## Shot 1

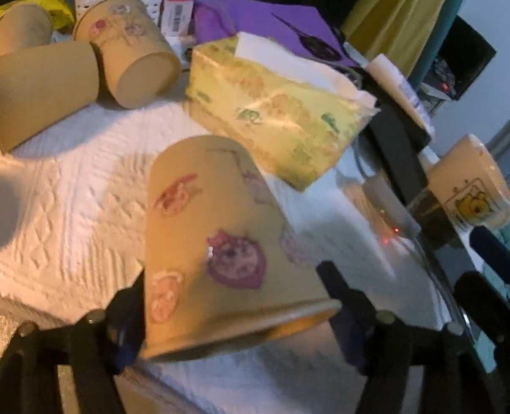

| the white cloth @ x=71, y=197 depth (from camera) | 123 mm |
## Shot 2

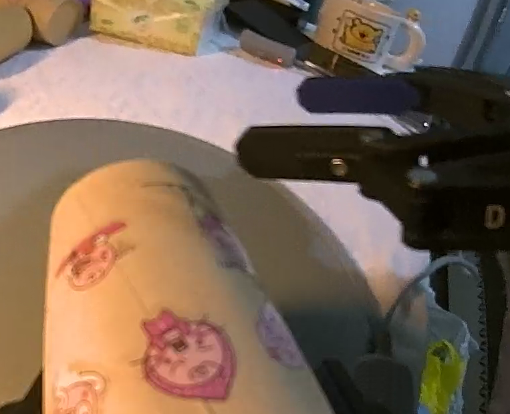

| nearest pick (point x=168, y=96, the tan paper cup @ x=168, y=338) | The tan paper cup @ x=168, y=338 |
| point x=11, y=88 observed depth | 290 mm |
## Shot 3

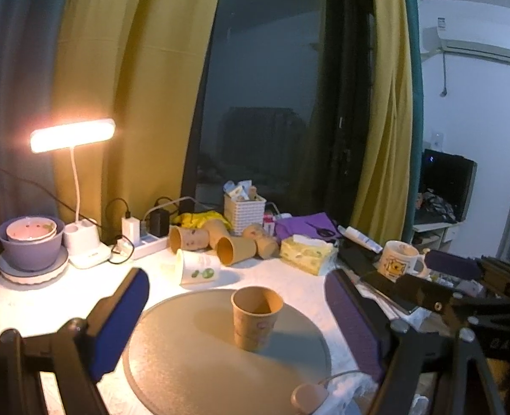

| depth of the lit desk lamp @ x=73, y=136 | 342 mm |
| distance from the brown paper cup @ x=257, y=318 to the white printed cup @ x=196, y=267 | 210 mm |
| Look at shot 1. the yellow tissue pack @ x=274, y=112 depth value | 151 mm |
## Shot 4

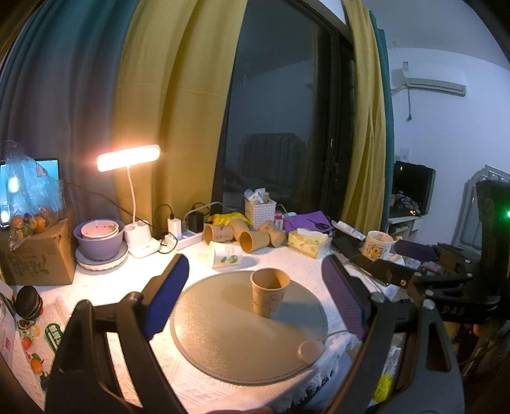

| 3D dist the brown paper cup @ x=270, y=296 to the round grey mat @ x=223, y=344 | 123 mm |
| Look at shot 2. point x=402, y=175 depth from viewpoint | 104 mm |
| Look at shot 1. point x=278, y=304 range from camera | 66 mm |
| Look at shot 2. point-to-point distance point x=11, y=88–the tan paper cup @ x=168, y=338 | 313 mm |
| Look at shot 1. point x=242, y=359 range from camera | 115 mm |
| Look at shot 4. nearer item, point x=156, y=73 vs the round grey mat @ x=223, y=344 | The round grey mat @ x=223, y=344 |
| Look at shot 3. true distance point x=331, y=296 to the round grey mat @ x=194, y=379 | 279 mm |
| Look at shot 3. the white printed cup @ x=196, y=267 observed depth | 494 mm |
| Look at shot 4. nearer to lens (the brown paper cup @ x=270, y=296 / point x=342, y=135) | The brown paper cup @ x=270, y=296 |
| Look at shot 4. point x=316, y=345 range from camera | 262 mm |
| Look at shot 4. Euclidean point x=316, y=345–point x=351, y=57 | 1639 mm |
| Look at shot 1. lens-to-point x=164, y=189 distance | 98 mm |
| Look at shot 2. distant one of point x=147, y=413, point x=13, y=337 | Point x=13, y=337 |
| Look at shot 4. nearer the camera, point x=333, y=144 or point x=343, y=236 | Point x=343, y=236 |
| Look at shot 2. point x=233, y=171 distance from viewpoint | 263 mm |
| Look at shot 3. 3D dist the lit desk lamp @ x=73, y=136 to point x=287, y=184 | 1015 mm |
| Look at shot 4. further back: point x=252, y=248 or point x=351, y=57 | Point x=351, y=57 |
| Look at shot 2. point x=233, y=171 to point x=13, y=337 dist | 167 mm |
